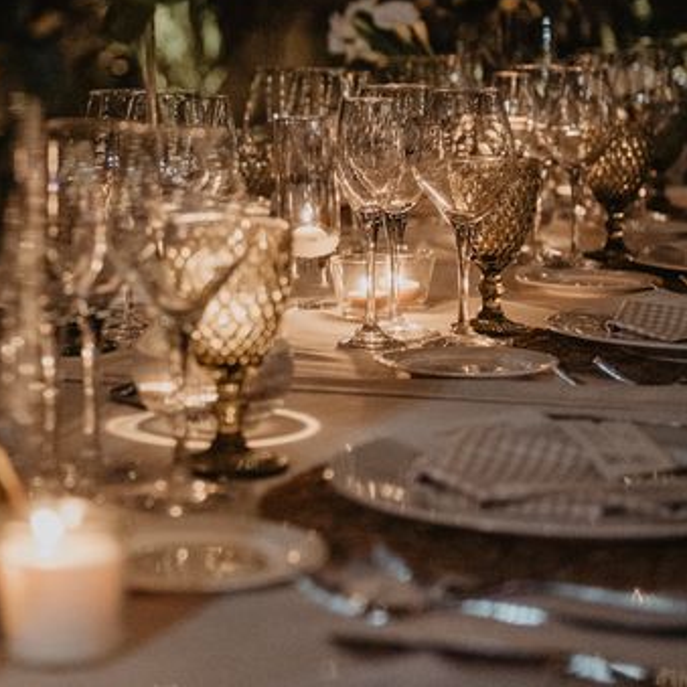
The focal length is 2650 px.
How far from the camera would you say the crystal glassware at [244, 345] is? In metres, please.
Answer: Its depth is about 1.58 m.
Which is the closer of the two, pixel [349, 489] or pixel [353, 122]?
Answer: Should be pixel [349, 489].
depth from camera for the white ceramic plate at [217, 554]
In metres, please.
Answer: Looks like 1.40 m.
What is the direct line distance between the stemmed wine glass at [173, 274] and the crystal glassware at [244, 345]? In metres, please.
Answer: Straight line: 0.09 m.
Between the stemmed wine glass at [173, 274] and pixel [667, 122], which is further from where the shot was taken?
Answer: Pixel [667, 122] is further.
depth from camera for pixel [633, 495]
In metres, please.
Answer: Its depth is about 1.45 m.
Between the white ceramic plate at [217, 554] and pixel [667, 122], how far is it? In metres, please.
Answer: It's about 1.53 m.
